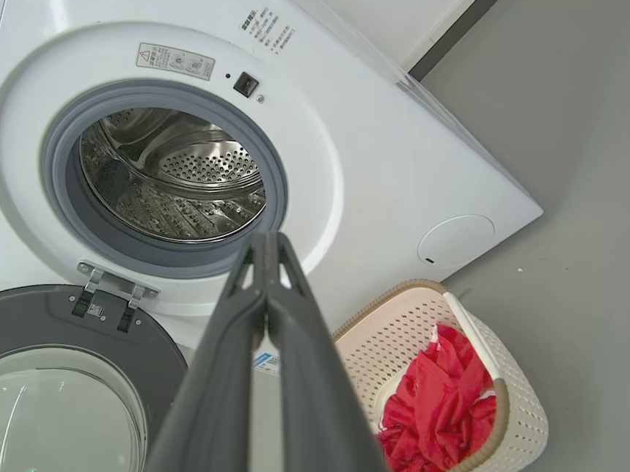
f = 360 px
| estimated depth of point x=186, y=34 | 13.9 in |
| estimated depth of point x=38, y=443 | 18.1 in |
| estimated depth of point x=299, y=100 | 16.3 in |
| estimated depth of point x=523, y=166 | 26.7 in |
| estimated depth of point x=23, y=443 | 17.7 in |
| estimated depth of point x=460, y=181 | 20.3 in |
